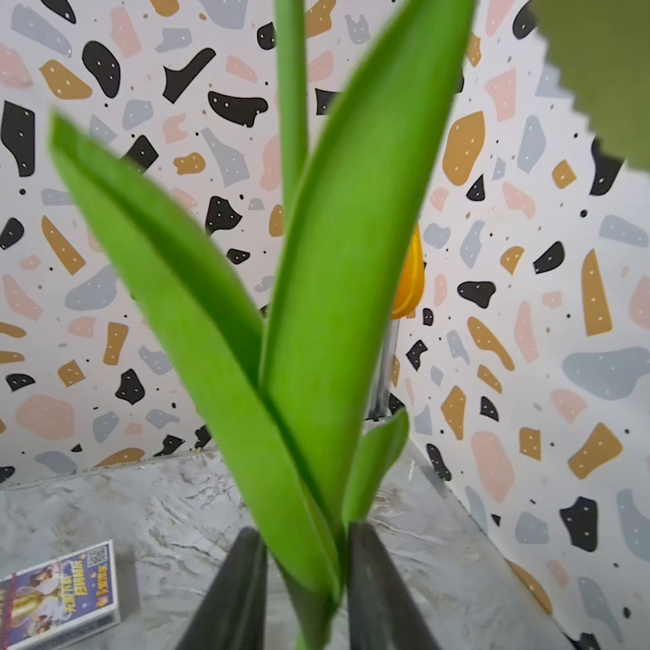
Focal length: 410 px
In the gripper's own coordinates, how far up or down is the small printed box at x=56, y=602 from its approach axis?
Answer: Down 22.8cm
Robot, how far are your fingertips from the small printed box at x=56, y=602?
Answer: Roughly 31.9cm
